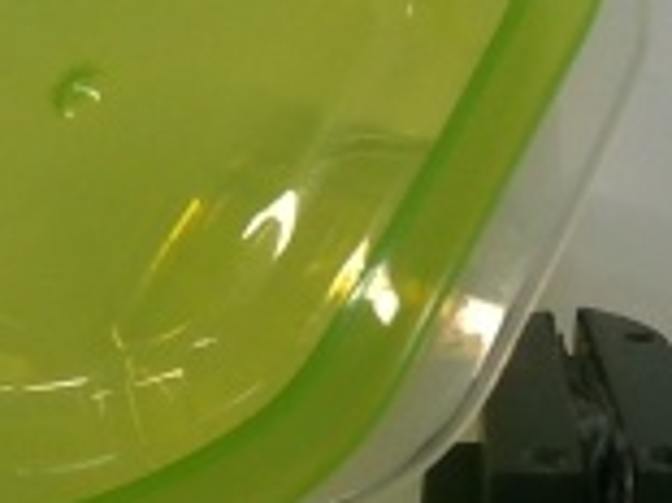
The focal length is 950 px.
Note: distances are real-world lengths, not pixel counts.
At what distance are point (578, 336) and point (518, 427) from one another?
35 millimetres

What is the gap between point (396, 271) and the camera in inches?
5.69

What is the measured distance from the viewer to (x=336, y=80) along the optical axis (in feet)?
0.581

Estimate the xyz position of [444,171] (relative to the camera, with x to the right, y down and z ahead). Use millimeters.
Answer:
(18, -13, 152)

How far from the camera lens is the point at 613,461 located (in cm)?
7.9

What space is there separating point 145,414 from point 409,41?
0.264 feet

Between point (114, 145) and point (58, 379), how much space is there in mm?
47

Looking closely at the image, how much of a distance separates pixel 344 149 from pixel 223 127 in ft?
0.086

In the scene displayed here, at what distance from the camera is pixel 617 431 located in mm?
82

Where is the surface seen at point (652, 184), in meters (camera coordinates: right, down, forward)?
(0.048, -0.010, 0.140)

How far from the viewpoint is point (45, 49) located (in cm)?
21.1

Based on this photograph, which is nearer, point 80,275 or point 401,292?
point 401,292

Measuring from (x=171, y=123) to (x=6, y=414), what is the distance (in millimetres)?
61

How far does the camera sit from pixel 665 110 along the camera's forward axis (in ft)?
0.488

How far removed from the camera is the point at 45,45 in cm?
21.1

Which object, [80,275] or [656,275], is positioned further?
[80,275]

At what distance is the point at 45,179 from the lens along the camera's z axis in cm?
19.6

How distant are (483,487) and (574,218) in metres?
0.069

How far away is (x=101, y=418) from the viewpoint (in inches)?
6.54

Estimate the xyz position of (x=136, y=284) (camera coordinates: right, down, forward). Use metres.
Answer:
(-0.035, 0.006, 0.176)
